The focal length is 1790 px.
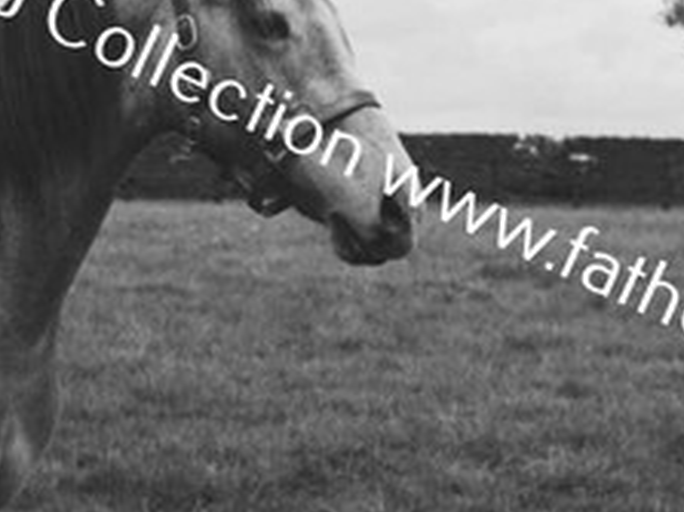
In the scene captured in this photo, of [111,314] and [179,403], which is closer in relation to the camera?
[179,403]

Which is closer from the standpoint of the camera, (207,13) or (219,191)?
(207,13)

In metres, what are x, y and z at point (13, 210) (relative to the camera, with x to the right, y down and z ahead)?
(-0.73, -0.10, 3.97)

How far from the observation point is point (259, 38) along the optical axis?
12.5 ft

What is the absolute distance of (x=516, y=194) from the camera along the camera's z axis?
31.8m

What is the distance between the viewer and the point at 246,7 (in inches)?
149

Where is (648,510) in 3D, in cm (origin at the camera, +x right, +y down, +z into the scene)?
(184, 152, 1083)

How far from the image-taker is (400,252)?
12.0 ft

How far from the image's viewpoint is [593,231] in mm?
20729

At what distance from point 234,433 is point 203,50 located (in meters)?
8.00

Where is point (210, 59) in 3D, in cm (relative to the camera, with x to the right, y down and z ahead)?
(-28, -42, 382)

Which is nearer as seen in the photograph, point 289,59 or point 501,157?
point 289,59

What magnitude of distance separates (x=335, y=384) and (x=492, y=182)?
63.3 feet

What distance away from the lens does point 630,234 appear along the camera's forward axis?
69.6 feet

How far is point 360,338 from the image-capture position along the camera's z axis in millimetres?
14248

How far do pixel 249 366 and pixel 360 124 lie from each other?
974 centimetres

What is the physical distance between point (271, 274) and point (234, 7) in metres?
12.7

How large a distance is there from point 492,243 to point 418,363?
5.64m

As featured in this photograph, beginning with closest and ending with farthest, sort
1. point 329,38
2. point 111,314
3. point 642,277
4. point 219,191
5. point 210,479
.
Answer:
point 329,38, point 210,479, point 111,314, point 642,277, point 219,191

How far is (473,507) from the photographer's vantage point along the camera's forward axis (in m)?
10.7

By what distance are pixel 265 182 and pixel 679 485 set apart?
796cm

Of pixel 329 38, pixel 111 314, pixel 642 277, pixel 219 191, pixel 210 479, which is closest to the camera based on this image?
pixel 329 38

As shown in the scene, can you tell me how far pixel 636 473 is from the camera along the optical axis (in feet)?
37.5
